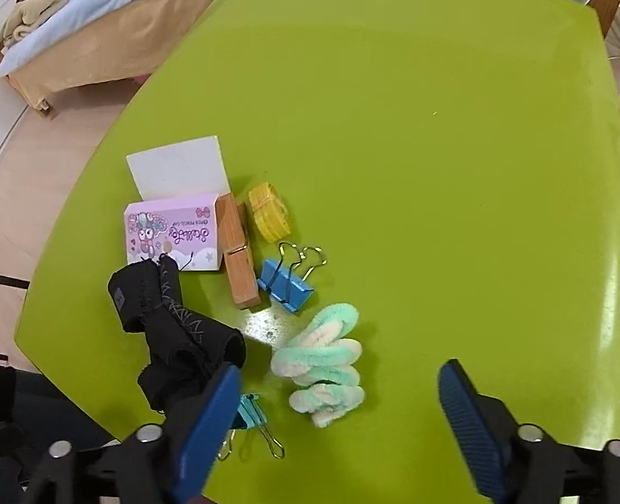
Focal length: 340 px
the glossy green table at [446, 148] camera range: 17.9 cm.
